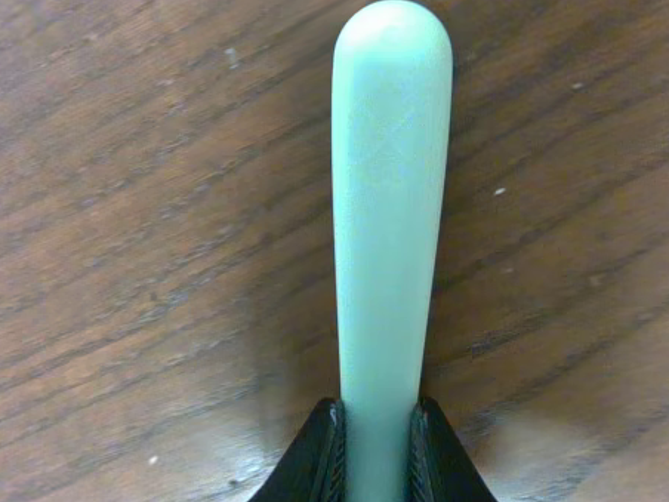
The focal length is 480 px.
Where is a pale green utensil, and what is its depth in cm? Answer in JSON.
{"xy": [392, 82], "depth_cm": 8.4}
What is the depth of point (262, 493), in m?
0.063
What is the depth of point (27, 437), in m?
0.110
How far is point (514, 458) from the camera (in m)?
0.097
